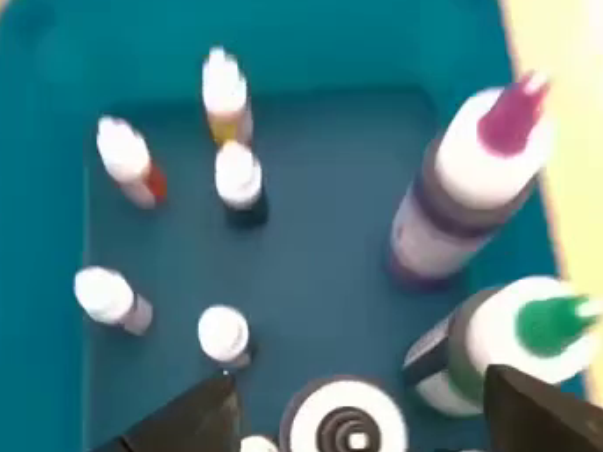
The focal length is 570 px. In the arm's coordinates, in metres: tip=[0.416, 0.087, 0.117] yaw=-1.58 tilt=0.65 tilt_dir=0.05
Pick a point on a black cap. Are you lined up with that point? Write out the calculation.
Black cap: pixel (352, 444)
Spot straight below the gripper: (357, 399)
Gap right in the image ≈ -0.002 m
Gap up in the image ≈ -0.010 m
Image right, in the arm's axes = (cos(yaw), sin(yaw)) = (cos(-1.58), sin(-1.58)) = (-0.009, -1.000)
Image up, in the arm's axes = (-sin(yaw), cos(yaw)) = (1.000, -0.009)
Move = gap right × image right + gap up × image up = -0.002 × (-0.009, -1.000) + (-0.010) × (1.000, -0.009) = (-0.010, 0.002) m
Goal = tip + move = (0.416, 0.087) + (-0.010, 0.002) = (0.406, 0.089) m
Length of the move = √((-0.010)² + 0.002²) = 0.010 m
Lined up (within 0.02 m)? 0.010 < 0.02, so yes
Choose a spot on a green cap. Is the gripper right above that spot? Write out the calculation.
Green cap: pixel (552, 326)
Spot straight below the gripper: (357, 399)
Gap right in the image ≈ 0.044 m
Gap up in the image ≈ 0.016 m
Image right, in the arm's axes = (cos(yaw), sin(yaw)) = (cos(-1.58), sin(-1.58)) = (-0.009, -1.000)
Image up, in the arm's axes = (-sin(yaw), cos(yaw)) = (1.000, -0.009)
Move = gap right × image right + gap up × image up = 0.044 × (-0.009, -1.000) + 0.016 × (1.000, -0.009) = (0.016, -0.044) m
Goal = tip + move = (0.416, 0.087) + (0.016, -0.044) = (0.432, 0.043) m
Length of the move = √(0.016² + (-0.044)²) = 0.047 m
Lined up (within 0.02 m)? 0.047 ≥ 0.02, so no
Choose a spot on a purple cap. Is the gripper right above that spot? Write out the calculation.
Purple cap: pixel (510, 122)
Spot straight below the gripper: (357, 399)
Gap right in the image ≈ 0.039 m
Gap up in the image ≈ 0.068 m
Image right, in the arm's axes = (cos(yaw), sin(yaw)) = (cos(-1.58), sin(-1.58)) = (-0.009, -1.000)
Image up, in the arm's axes = (-sin(yaw), cos(yaw)) = (1.000, -0.009)
Move = gap right × image right + gap up × image up = 0.039 × (-0.009, -1.000) + 0.068 × (1.000, -0.009) = (0.068, -0.040) m
Goal = tip + move = (0.416, 0.087) + (0.068, -0.040) = (0.484, 0.047) m
Length of the move = √(0.068² + (-0.040)²) = 0.079 m
Lined up (within 0.02 m)? 0.079 ≥ 0.02, so no
